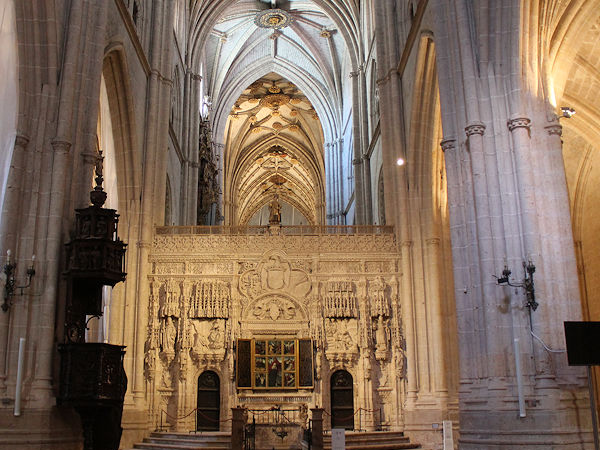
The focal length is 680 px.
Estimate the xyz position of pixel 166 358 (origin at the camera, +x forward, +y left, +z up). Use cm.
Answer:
(1893, 375, -375)

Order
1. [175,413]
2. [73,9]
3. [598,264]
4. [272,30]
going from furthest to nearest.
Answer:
[272,30], [598,264], [175,413], [73,9]

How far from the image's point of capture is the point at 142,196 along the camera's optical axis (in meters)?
19.1

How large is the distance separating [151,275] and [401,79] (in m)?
9.41

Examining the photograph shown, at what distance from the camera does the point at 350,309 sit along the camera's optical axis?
63.4 feet

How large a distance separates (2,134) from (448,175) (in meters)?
7.76

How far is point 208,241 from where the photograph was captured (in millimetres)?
19636

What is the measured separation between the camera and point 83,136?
12.1m

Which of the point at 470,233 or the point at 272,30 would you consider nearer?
the point at 470,233

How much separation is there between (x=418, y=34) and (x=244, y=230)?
24.7ft

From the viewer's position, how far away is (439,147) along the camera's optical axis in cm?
1864

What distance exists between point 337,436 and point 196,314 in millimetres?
8729

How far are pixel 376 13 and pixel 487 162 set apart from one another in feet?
39.6

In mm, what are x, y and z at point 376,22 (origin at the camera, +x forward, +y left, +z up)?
(22009, -2489, 6597)

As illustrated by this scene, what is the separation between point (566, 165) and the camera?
78.8 ft

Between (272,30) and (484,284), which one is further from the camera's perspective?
(272,30)

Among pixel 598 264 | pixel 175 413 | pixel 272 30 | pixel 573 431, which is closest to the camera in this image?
pixel 573 431

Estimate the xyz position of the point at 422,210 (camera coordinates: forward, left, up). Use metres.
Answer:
(19.01, -3.42, 0.41)

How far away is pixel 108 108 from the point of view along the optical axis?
18.1 metres

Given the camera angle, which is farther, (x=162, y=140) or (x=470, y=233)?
(x=162, y=140)

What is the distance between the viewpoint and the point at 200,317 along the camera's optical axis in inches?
756

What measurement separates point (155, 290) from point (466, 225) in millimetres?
10236

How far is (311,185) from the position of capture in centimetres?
5198
